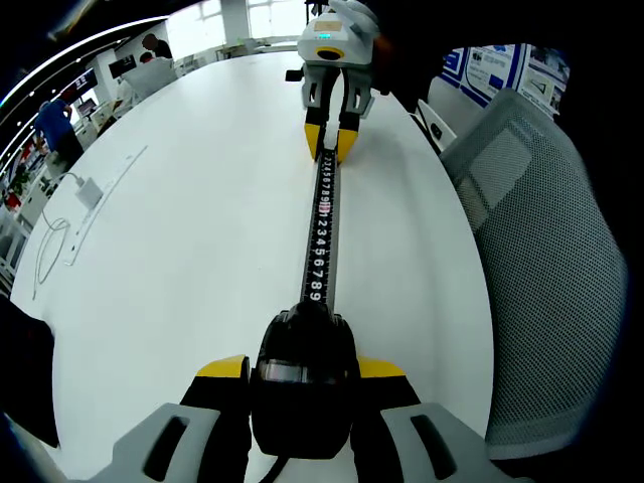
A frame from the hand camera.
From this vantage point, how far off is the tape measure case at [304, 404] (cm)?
6.5 cm.
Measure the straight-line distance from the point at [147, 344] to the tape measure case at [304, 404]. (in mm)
174 mm.
